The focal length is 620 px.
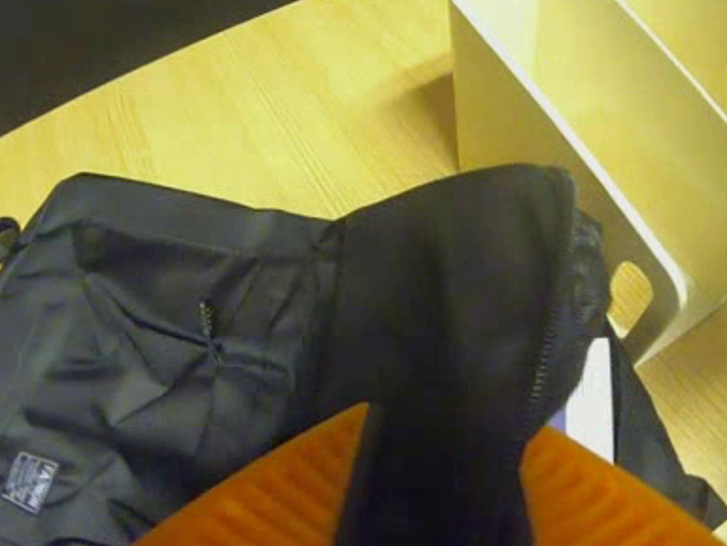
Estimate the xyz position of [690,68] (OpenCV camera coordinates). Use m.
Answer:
(0.233, -0.159, 0.362)

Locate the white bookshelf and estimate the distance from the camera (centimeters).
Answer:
(688, 38), 34.7 centimeters

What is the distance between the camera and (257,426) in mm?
325

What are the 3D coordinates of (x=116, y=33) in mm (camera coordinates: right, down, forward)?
(-242, -248, 499)

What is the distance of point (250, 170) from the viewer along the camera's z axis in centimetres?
48.4

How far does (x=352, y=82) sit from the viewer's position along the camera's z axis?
0.51 meters

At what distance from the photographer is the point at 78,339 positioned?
0.34 m

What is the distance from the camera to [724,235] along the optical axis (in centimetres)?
31.3

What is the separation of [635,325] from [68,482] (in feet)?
1.10

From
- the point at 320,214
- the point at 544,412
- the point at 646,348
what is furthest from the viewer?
the point at 320,214

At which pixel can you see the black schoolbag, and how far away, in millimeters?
[159,359], 344 millimeters

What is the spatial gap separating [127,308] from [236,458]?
0.404 ft

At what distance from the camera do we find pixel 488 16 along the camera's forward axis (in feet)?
1.15

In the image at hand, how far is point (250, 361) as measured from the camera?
1.129 feet

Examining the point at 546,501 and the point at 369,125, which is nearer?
the point at 546,501

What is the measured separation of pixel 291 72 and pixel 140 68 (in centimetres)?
17.3

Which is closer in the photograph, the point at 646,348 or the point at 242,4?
the point at 646,348

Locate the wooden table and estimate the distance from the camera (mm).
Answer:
(272,95), 517 mm

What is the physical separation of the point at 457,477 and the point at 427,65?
0.46m

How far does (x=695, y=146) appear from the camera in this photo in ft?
0.98
